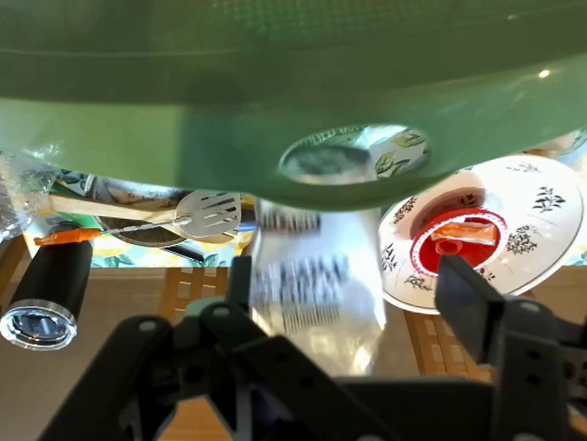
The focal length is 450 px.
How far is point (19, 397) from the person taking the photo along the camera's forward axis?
4.433ft

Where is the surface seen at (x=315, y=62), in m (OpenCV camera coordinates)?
(0.006, -0.043, 0.124)

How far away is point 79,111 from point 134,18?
1.39 inches

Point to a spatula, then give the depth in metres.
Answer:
(208, 214), 0.599 metres

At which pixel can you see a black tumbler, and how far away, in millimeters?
(55, 282), 587 millimeters

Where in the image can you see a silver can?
[318,276]

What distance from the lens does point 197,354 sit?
11.2cm

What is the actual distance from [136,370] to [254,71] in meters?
0.08

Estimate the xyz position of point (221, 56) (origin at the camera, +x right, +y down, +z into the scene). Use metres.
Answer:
(-0.021, -0.046, 0.126)

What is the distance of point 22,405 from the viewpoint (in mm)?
1335

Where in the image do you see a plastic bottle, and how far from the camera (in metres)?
(15,190), 0.486 metres

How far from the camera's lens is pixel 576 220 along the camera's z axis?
0.69m

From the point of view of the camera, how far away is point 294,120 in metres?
0.12

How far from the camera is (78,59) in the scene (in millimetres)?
131

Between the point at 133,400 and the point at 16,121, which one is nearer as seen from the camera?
the point at 133,400

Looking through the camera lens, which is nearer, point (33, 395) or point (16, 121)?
point (16, 121)

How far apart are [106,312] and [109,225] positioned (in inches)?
45.20

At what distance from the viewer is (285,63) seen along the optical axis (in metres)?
0.12

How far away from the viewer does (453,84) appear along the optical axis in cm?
12.4

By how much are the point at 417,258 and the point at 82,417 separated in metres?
0.69

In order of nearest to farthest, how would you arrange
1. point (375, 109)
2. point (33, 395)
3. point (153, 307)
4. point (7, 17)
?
1. point (375, 109)
2. point (7, 17)
3. point (33, 395)
4. point (153, 307)
